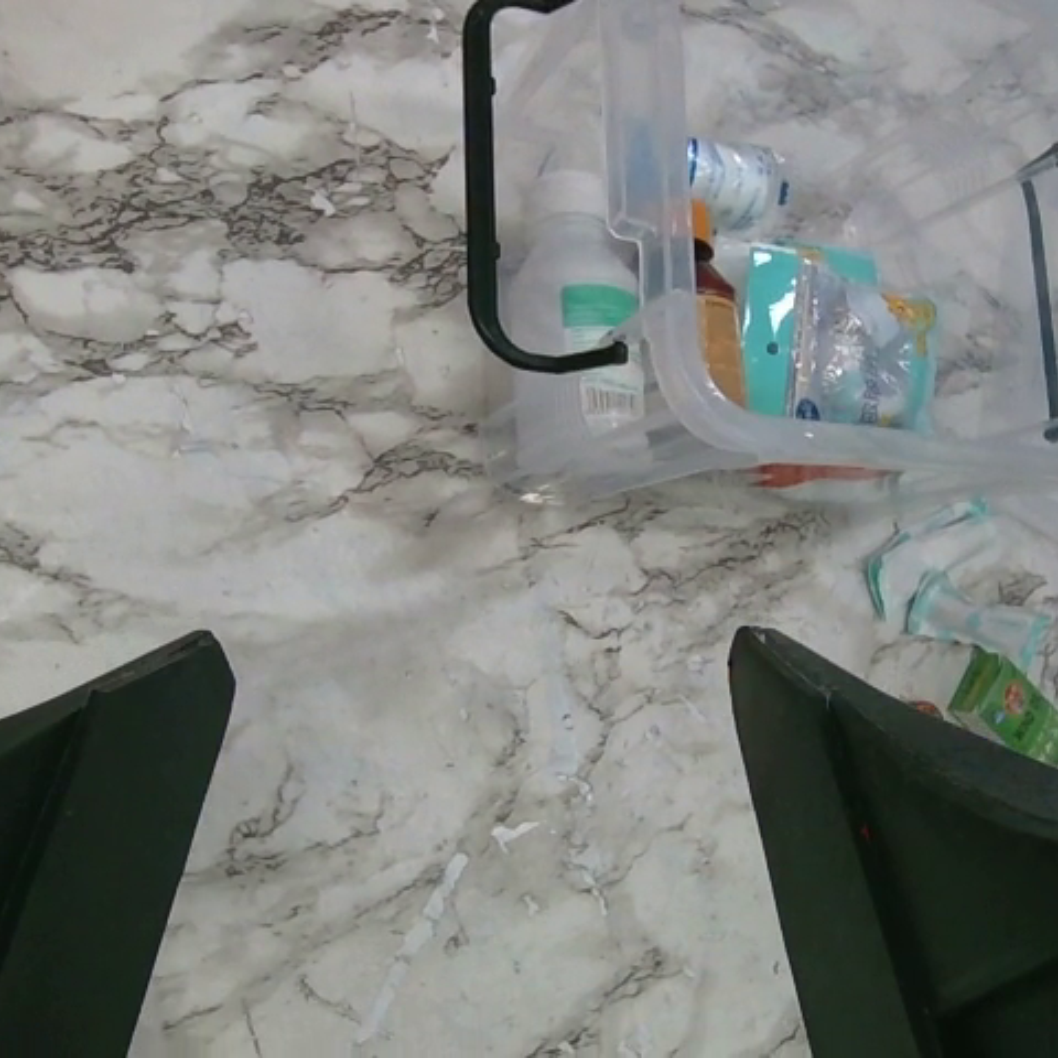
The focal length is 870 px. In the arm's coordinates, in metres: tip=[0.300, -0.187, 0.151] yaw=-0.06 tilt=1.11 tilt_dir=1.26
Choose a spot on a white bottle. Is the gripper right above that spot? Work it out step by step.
White bottle: pixel (571, 292)
Spot straight below the gripper: (299, 668)
Gap right in the picture ≈ 0.074 m
Gap up in the picture ≈ 0.120 m
Picture right, in the arm's axes = (cos(yaw), sin(yaw)) = (cos(-0.06), sin(-0.06)) = (0.998, -0.060)
Picture up, in the arm's axes = (-sin(yaw), cos(yaw)) = (0.060, 0.998)
Move = gap right · picture right + gap up · picture up = 0.074 · (0.998, -0.060) + 0.120 · (0.060, 0.998) = (0.081, 0.115) m
Target = tip + move = (0.300, -0.187) + (0.081, 0.115) = (0.381, -0.072) m
Distance to move = √(0.081² + 0.115²) = 0.141 m
Lined up (within 0.02 m)? 0.141 ≥ 0.02, so no
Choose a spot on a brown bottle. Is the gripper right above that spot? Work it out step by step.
Brown bottle: pixel (715, 292)
Spot straight below the gripper: (299, 668)
Gap right in the picture ≈ 0.132 m
Gap up in the picture ≈ 0.131 m
Picture right, in the arm's axes = (cos(yaw), sin(yaw)) = (cos(-0.06), sin(-0.06)) = (0.998, -0.060)
Picture up, in the arm's axes = (-sin(yaw), cos(yaw)) = (0.060, 0.998)
Move = gap right · picture right + gap up · picture up = 0.132 · (0.998, -0.060) + 0.131 · (0.060, 0.998) = (0.140, 0.123) m
Target = tip + move = (0.300, -0.187) + (0.140, 0.123) = (0.440, -0.064) m
Distance to move = √(0.140² + 0.123²) = 0.186 m
Lined up (within 0.02 m)? 0.186 ≥ 0.02, so no
